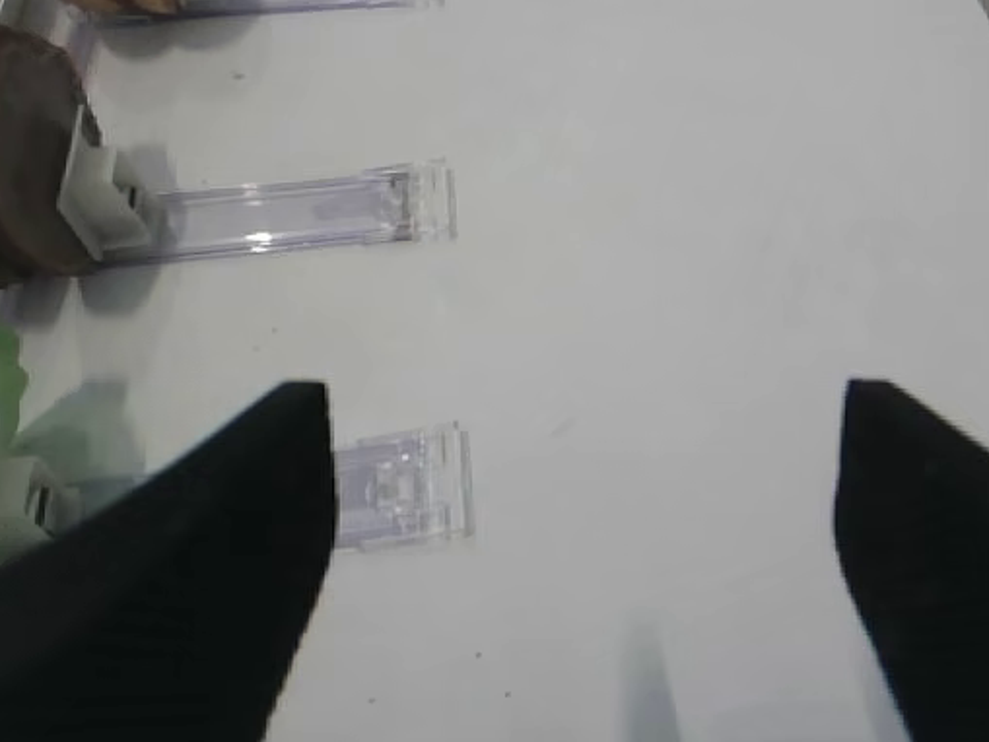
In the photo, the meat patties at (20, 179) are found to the left of the gripper.
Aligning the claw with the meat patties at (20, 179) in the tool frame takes 171 mm left and 20 mm down.
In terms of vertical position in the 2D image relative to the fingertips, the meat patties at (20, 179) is further up.
